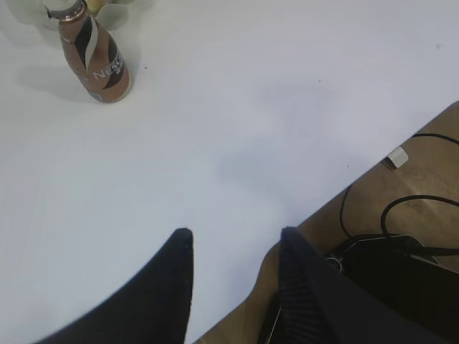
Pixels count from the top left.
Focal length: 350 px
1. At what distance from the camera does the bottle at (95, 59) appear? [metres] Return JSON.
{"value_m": 0.383}
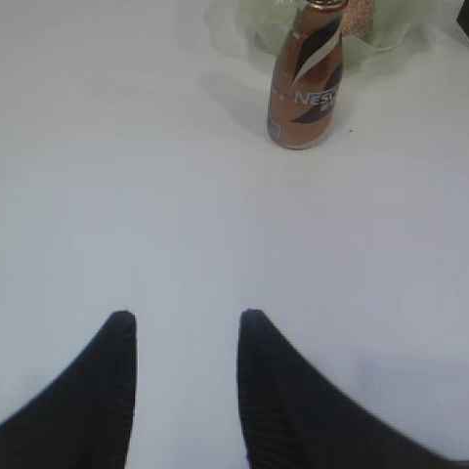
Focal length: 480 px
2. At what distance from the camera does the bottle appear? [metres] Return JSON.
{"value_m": 0.386}
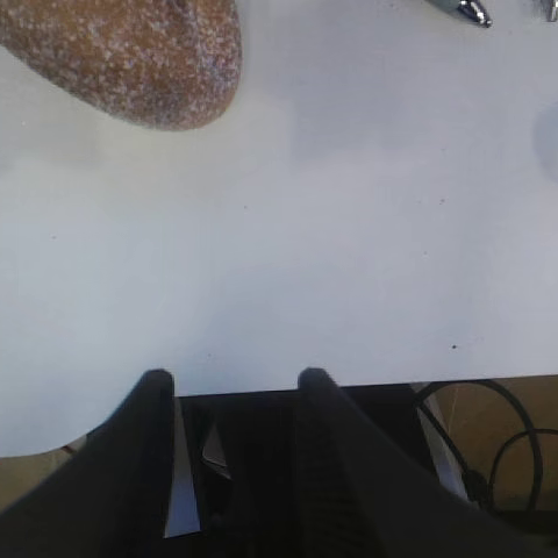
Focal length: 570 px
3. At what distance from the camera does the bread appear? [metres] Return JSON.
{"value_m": 0.157}
